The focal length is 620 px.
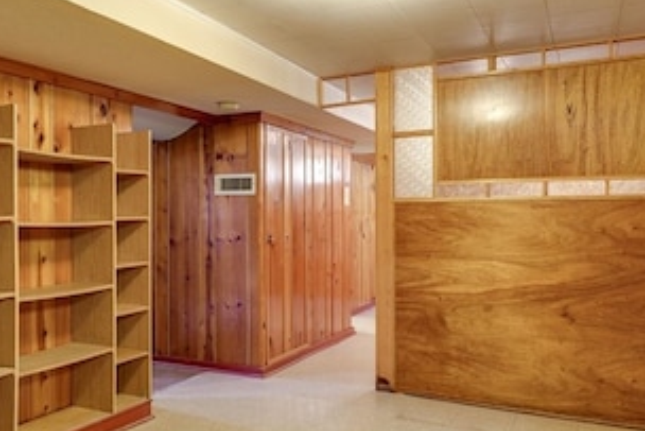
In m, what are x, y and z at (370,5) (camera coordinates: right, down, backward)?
(0.23, -1.09, -3.35)

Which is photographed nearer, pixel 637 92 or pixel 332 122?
pixel 637 92

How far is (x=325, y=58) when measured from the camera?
4358 millimetres

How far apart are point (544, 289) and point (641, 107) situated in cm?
125

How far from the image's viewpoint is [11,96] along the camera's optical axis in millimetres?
3253

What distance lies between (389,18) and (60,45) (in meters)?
1.77

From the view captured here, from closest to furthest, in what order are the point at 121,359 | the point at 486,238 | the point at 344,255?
the point at 121,359 → the point at 486,238 → the point at 344,255

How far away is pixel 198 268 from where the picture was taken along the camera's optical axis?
5379 mm

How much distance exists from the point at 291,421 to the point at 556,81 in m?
2.76

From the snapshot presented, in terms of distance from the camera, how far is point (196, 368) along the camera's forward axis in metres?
5.29

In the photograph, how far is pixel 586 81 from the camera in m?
4.23

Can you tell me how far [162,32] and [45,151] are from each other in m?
0.92

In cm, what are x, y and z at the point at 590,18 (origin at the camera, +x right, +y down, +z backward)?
(145, -108, -372)

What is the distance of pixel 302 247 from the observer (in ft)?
19.1

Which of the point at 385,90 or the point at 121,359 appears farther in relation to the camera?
the point at 385,90

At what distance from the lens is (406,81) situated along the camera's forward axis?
466cm

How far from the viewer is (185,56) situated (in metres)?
3.30

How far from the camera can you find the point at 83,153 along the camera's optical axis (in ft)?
12.0

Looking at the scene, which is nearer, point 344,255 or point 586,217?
point 586,217

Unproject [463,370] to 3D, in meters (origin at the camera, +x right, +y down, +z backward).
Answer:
(0.94, 1.07, -4.42)

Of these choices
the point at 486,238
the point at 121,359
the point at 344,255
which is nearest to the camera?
the point at 121,359

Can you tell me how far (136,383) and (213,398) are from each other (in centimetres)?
69

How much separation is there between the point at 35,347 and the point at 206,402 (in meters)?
1.34
